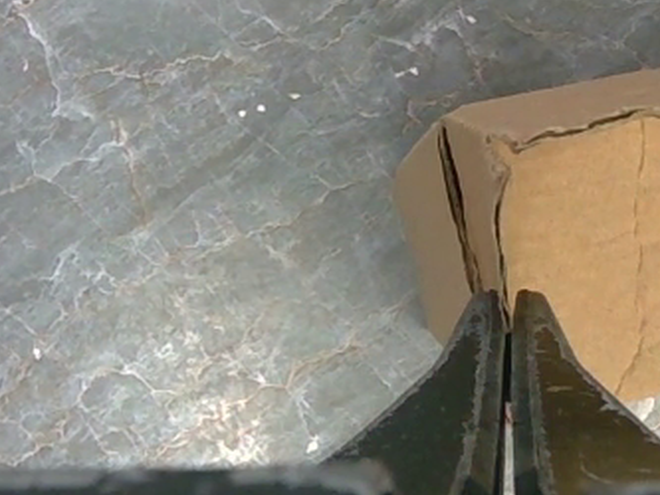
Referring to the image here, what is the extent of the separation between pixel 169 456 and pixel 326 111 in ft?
0.47

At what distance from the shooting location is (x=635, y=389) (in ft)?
0.53

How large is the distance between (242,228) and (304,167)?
0.108ft

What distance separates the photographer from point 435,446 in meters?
0.08

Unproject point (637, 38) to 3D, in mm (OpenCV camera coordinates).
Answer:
(127, -87, 336)

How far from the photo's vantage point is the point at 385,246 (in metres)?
0.34

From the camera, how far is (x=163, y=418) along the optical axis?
1.139 feet

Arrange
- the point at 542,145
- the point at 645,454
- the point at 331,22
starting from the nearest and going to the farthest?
the point at 645,454, the point at 542,145, the point at 331,22

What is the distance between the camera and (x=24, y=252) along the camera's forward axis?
1.137ft

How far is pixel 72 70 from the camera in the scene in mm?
343

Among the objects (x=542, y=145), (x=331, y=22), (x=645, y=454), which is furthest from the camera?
(x=331, y=22)

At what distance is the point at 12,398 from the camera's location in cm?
34.8

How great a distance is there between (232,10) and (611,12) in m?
0.15

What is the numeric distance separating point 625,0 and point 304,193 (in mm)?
153

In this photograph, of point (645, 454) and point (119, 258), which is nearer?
point (645, 454)

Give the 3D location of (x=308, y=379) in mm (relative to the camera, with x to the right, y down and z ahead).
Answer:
(-7, 51, 345)

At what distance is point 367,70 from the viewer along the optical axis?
0.34 metres

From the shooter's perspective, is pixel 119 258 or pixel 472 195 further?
pixel 119 258

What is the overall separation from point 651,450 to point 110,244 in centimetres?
29.0

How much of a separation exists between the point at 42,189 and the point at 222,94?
0.242 feet

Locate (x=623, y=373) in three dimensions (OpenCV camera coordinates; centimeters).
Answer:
(5.7, 2.5, 16.1)

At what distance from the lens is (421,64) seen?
339 mm

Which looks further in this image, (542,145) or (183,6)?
(183,6)
